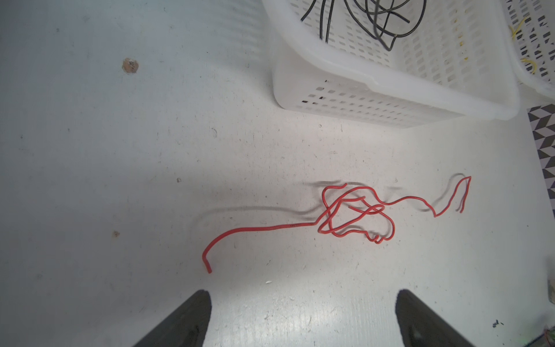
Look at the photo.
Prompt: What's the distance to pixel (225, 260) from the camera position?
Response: 15.9 cm

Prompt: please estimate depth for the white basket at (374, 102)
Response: 18.4 cm

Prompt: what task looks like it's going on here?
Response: It looks like cable handling, perhaps untangling the red cable or putting it in a basket.

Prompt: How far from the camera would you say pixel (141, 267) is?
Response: 13.5 cm

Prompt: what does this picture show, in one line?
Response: A wrist-camera view of a loosely tangled red cable on a pale surface, near white plastic baskets.

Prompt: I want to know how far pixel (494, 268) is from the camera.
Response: 32.2 cm

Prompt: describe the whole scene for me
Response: A tangled red cable lies on a pale, slightly marked surface, with its two ends trailing off to the left and right. At the top right are white plastic baskets with perforated sides, one of them holding dark cables. Two dark gripper tips show at the bottom edge.

